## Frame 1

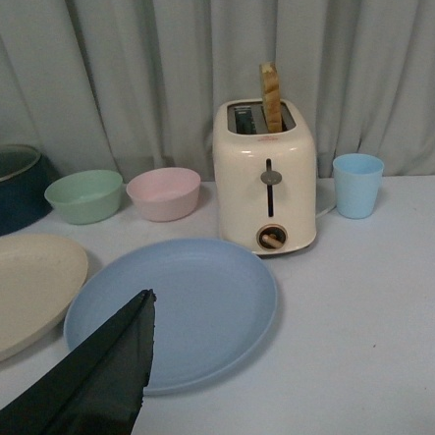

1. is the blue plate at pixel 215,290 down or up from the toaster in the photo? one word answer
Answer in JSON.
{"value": "down"}
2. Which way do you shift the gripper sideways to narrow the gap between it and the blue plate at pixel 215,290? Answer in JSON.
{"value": "left"}
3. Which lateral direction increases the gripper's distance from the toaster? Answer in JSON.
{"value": "right"}
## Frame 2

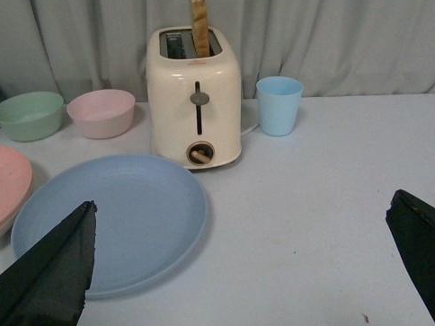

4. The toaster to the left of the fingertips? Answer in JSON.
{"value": true}
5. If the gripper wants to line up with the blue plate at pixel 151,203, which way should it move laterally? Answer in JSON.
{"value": "left"}
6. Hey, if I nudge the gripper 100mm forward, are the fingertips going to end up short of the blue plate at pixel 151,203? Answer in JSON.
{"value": true}
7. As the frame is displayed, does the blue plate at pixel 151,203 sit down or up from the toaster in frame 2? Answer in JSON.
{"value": "down"}
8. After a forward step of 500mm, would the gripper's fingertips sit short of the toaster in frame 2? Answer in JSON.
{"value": false}
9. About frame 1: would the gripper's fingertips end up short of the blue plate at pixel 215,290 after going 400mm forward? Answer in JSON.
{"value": false}
